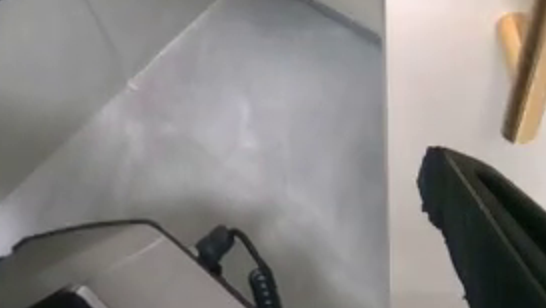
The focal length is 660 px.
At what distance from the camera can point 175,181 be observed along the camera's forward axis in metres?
0.857

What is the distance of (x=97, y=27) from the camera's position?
922 millimetres

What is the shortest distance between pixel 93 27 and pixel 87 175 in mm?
215

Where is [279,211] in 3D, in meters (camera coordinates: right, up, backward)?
(0.004, -0.070, -0.816)

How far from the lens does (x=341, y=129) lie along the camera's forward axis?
862 millimetres

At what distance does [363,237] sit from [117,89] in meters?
0.418

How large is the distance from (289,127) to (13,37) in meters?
0.382

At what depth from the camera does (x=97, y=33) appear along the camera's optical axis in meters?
0.929

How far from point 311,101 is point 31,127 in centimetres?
40.5

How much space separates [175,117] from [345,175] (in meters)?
0.245

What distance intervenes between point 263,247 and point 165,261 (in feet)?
0.528

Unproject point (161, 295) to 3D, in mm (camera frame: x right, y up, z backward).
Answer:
(-111, -140, -639)

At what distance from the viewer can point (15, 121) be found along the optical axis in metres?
0.906

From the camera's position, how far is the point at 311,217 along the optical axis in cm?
80.6

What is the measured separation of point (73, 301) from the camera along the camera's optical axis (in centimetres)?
61.6

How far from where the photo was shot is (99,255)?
67.5 centimetres

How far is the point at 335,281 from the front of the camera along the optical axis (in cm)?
76.1

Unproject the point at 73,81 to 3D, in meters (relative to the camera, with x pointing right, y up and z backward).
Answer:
(-0.295, 0.110, -0.941)
